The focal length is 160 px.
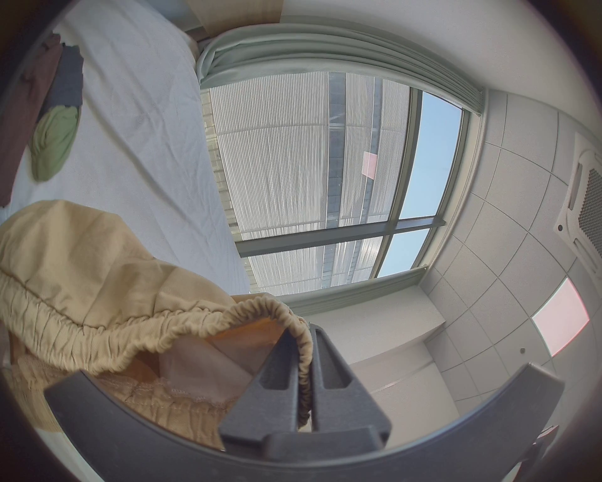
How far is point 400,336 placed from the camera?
1837 millimetres

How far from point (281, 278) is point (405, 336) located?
6.301 feet

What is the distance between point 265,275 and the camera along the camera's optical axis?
67.63 inches

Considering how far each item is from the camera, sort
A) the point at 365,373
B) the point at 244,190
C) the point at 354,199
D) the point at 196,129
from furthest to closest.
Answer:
1. the point at 365,373
2. the point at 354,199
3. the point at 244,190
4. the point at 196,129

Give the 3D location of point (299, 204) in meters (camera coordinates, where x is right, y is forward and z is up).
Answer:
(-0.004, 1.394, 0.323)

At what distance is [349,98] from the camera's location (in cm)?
90.3

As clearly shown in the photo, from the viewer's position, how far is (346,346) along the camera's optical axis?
1783 mm

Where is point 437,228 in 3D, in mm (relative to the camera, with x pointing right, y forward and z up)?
(2056, 1989, 195)

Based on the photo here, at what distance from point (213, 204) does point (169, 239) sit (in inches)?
19.95

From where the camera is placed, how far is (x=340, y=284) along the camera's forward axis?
2.104 m

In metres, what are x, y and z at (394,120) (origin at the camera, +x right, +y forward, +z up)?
(0.797, 1.049, 1.013)

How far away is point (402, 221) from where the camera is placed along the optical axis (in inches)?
69.38

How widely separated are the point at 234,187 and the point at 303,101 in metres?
0.794

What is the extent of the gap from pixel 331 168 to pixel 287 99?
612 millimetres

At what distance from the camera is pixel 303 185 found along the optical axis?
129.2cm

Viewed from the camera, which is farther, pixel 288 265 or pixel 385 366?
pixel 385 366

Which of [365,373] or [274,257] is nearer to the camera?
[274,257]

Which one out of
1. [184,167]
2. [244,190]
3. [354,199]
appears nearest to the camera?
[184,167]

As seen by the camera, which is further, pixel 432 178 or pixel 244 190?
pixel 432 178

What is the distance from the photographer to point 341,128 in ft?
3.430

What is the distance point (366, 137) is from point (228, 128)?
1031mm

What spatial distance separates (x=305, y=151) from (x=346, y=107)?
458 millimetres

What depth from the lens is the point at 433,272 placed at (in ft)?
6.933
